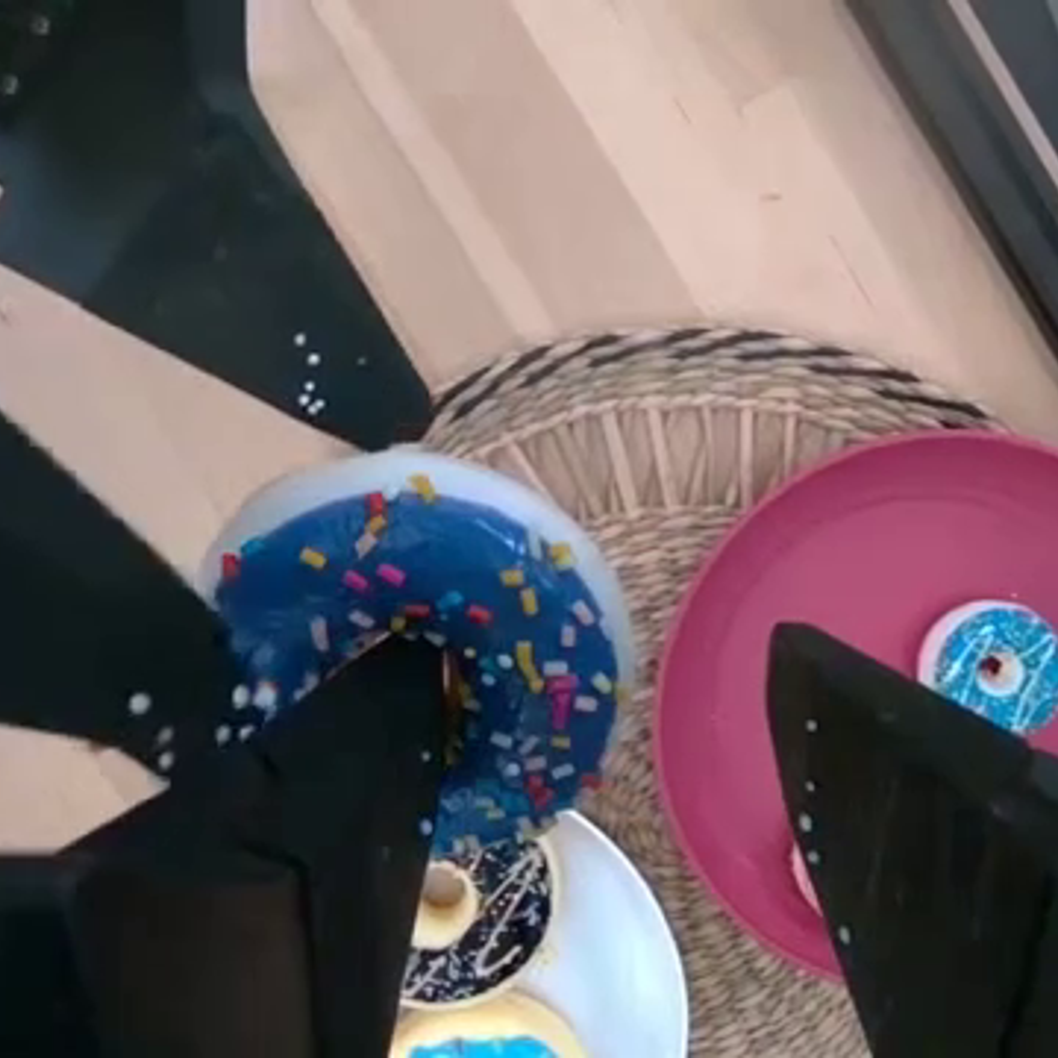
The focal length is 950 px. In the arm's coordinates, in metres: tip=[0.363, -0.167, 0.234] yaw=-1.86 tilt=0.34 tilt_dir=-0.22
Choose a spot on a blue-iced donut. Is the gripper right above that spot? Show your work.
Blue-iced donut: pixel (389, 545)
Going straight down, the gripper lands at: (610, 687)
Gap right in the image ≈ -0.022 m
Gap up in the image ≈ 0.017 m
Image right, in the arm's axes = (cos(yaw), sin(yaw)) = (cos(-1.86), sin(-1.86)) = (-0.285, -0.958)
Image up, in the arm's axes = (-sin(yaw), cos(yaw)) = (0.958, -0.285)
Move = gap right · image right + gap up · image up = -0.022 · (-0.285, -0.958) + 0.017 · (0.958, -0.285) = (0.023, 0.016) m
Target = tip + move = (0.363, -0.167) + (0.023, 0.016) = (0.386, -0.151) m
Length of the move = √(0.023² + 0.016²) = 0.028 m
Lined up (within 0.02 m)? 0.028 ≥ 0.02, so no
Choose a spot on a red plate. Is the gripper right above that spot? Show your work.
Red plate: pixel (944, 518)
Going straight down, the gripper lands at: (610, 687)
Gap right in the image ≈ 0.132 m
Gap up in the image ≈ 0.018 m
Image right, in the arm's axes = (cos(yaw), sin(yaw)) = (cos(-1.86), sin(-1.86)) = (-0.285, -0.958)
Image up, in the arm's axes = (-sin(yaw), cos(yaw)) = (0.958, -0.285)
Move = gap right · image right + gap up · image up = 0.132 · (-0.285, -0.958) + 0.018 · (0.958, -0.285) = (-0.020, -0.132) m
Target = tip + move = (0.363, -0.167) + (-0.020, -0.132) = (0.343, -0.299) m
Length of the move = √((-0.020)² + (-0.132)²) = 0.134 m
Lined up (within 0.02 m)? 0.134 ≥ 0.02, so no
